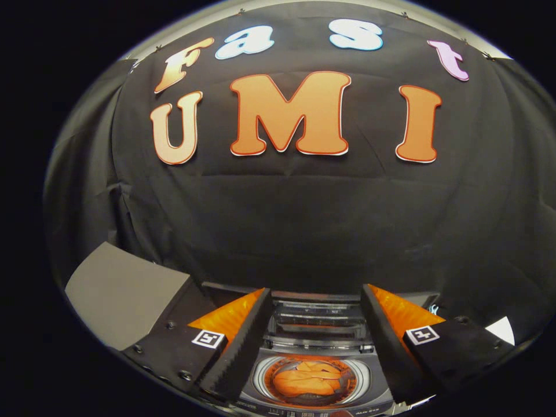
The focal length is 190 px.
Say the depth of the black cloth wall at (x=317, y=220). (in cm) 61.8 cm
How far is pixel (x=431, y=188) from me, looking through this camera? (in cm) 48.7 cm
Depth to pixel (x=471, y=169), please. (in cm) 40.7 cm
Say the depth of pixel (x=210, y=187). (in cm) 66.1 cm
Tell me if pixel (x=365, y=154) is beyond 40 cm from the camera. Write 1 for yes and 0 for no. 1
